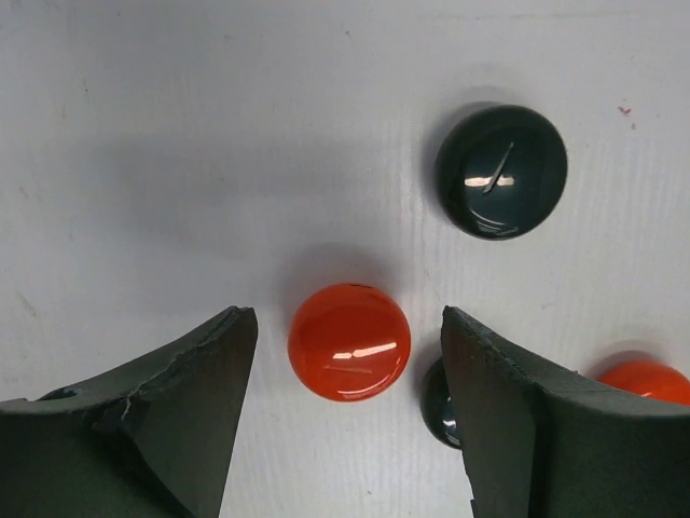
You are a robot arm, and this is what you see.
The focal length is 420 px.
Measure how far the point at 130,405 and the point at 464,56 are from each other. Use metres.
0.152
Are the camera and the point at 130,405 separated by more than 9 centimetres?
no
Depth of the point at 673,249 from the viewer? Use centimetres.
18.7
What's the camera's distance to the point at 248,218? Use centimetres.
16.3
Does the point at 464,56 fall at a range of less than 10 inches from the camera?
yes
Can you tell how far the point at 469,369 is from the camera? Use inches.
4.4
